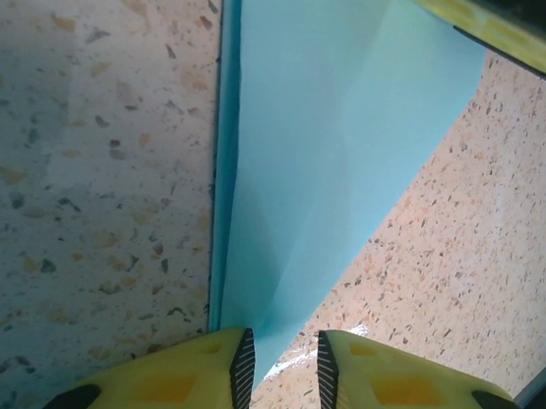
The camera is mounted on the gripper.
Along the optical axis, pixel (340, 195) is offset behind pixel (223, 80) by 2.7 cm.
Going straight from pixel (223, 58) to pixel (403, 113) covers 5.9 cm.
Along the camera's viewing axis, pixel (433, 318) is 15.5 cm out.
Of the pair pixel (223, 58) and pixel (403, 113), the one farther out is pixel (403, 113).
